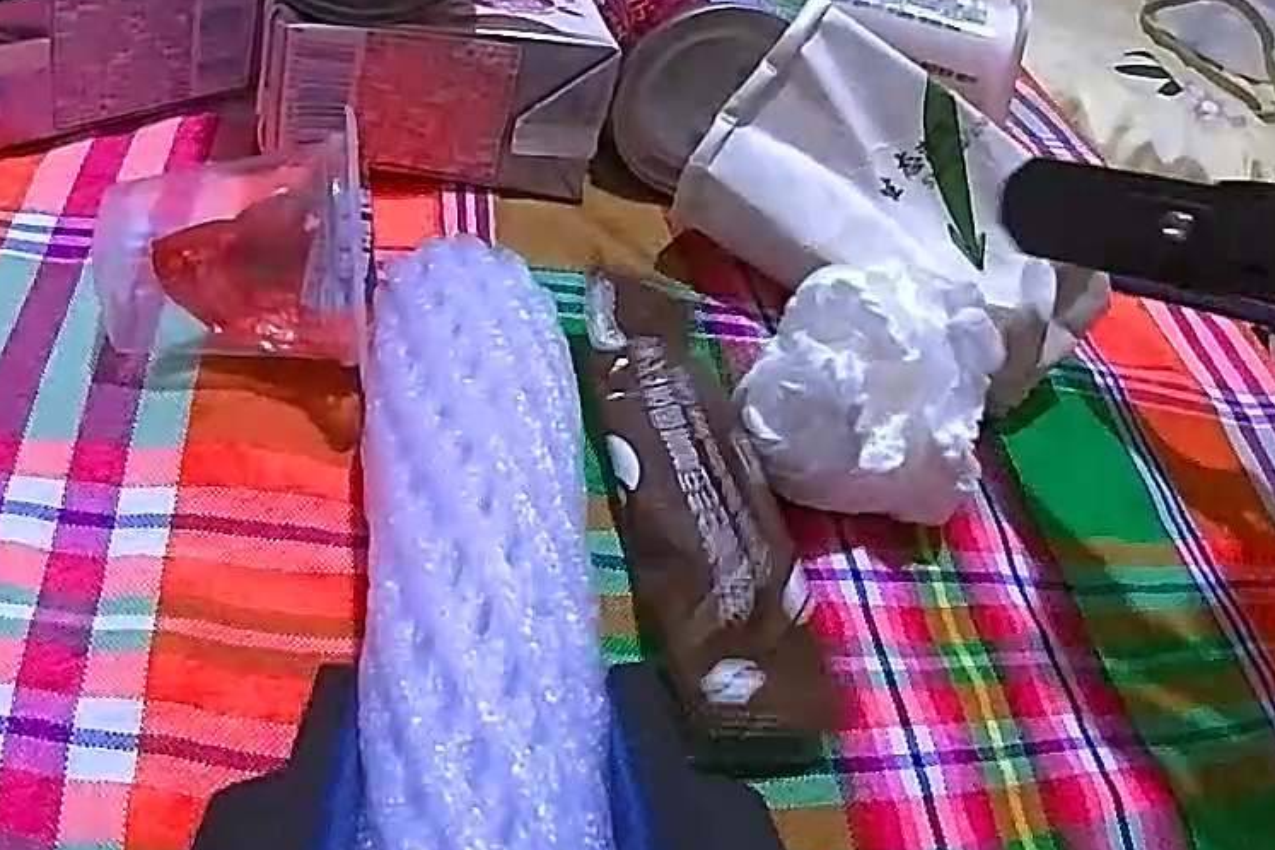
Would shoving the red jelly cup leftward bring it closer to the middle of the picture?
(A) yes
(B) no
B
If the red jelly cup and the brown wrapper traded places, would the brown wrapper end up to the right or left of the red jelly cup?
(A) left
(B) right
A
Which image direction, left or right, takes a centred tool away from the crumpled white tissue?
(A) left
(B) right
A
